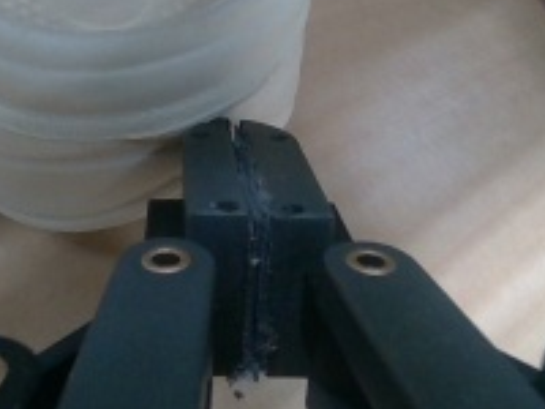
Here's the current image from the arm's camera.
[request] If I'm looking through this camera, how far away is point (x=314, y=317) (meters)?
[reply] 0.082
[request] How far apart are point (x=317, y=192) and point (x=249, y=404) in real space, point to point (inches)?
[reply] 2.2
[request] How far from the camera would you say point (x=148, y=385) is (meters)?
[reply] 0.056
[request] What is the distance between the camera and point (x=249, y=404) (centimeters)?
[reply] 12.3
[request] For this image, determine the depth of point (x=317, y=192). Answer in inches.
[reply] 3.5
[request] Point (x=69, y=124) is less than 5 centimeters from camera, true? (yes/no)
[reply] No
